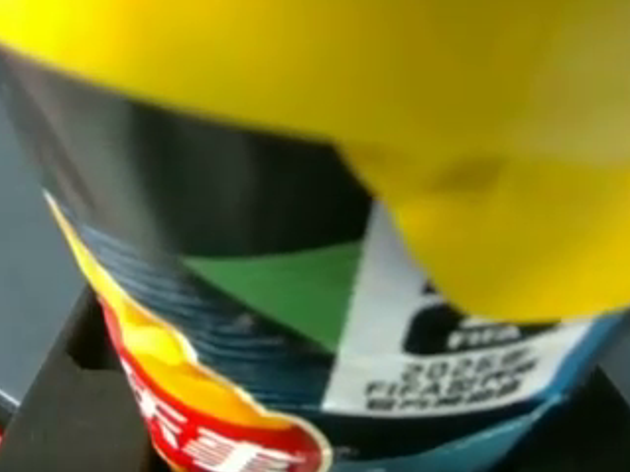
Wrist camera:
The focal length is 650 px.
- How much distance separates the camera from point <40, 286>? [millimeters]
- 234 mm or so.
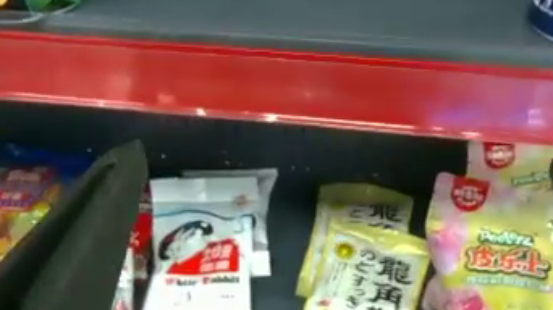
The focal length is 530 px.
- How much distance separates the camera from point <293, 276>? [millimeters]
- 681 mm or so.
